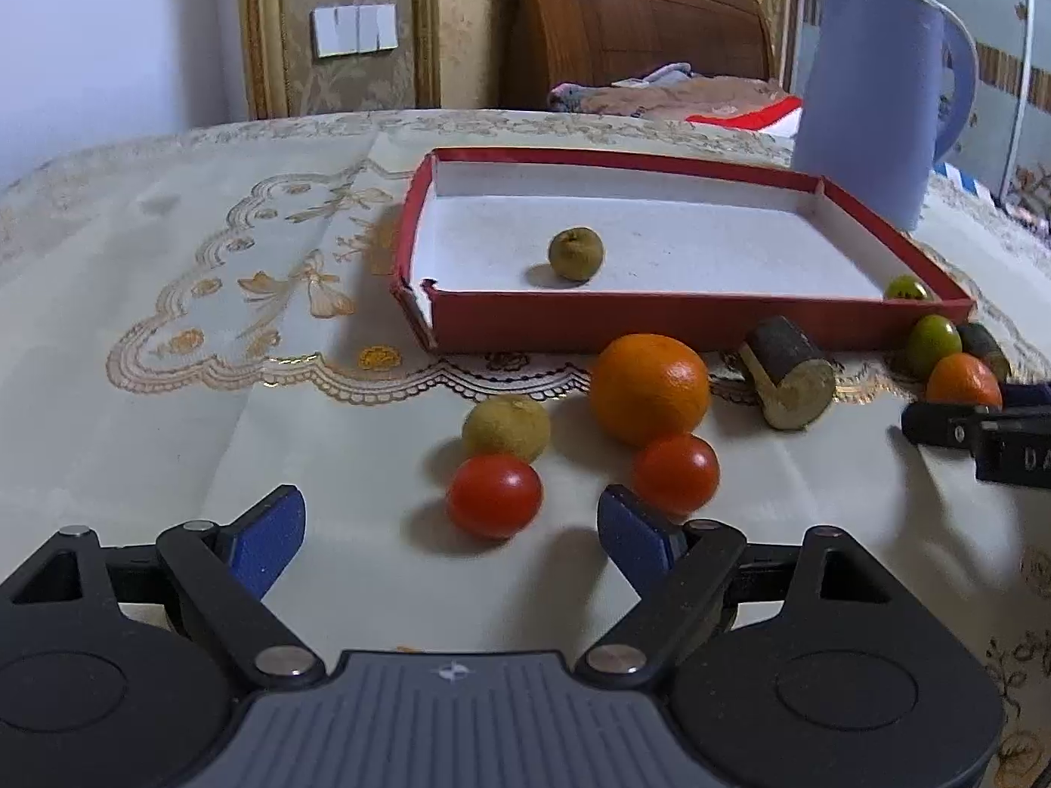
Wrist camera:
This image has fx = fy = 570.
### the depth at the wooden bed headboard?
Approximately 121.5 cm

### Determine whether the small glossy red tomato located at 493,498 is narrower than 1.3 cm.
No

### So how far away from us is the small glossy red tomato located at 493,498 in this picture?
Approximately 15.5 cm

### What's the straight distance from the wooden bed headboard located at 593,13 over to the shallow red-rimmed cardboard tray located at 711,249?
Approximately 121.8 cm

